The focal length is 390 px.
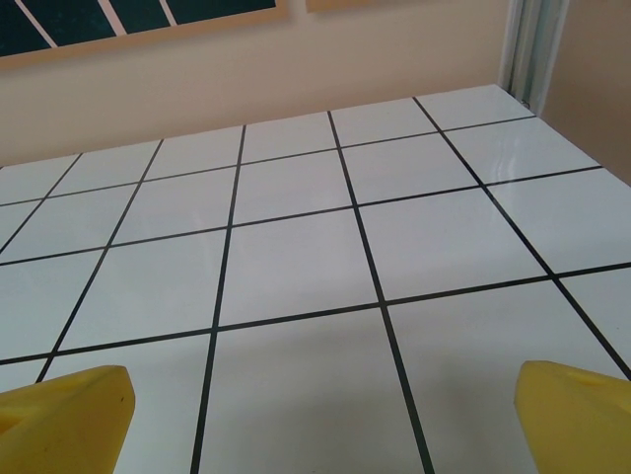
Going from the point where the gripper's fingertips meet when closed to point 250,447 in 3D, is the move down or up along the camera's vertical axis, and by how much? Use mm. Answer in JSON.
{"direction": "down", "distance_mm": 59}

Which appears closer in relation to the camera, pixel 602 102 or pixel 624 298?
pixel 624 298

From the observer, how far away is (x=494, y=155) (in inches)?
13.11

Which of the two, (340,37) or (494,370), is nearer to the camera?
(494,370)

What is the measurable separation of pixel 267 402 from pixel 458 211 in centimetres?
18.6

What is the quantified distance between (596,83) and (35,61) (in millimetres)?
568

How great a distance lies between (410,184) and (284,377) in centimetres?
19.0

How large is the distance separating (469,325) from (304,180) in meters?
0.193

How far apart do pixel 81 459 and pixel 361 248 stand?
8.26 inches

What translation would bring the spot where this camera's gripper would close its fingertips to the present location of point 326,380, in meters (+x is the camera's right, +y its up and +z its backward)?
(0.004, -0.035, -0.102)

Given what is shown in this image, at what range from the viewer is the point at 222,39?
41.5 centimetres

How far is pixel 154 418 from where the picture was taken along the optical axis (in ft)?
0.631

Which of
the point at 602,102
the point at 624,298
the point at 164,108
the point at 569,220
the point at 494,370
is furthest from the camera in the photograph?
the point at 164,108

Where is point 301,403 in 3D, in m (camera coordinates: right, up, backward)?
(-0.007, -0.078, -0.188)

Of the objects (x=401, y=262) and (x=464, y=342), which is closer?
(x=464, y=342)

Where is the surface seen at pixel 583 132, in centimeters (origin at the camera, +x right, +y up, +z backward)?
(27.2, 11.0, -39.1)

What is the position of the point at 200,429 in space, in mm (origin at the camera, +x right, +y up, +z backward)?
(-55, -90, -185)

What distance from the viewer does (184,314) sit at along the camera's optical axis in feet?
0.796

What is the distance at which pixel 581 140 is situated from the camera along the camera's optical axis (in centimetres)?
39.5

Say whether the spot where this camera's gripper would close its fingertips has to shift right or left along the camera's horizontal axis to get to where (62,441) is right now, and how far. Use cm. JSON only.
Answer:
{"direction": "left", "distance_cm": 4.8}

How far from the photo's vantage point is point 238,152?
40.5cm

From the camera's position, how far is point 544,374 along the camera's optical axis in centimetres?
8.2

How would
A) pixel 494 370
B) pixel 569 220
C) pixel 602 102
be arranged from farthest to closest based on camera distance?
pixel 602 102, pixel 569 220, pixel 494 370

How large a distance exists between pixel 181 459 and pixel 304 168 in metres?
0.254

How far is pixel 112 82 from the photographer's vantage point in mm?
430

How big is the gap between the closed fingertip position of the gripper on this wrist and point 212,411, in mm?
121

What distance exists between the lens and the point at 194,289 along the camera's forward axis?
0.258 metres
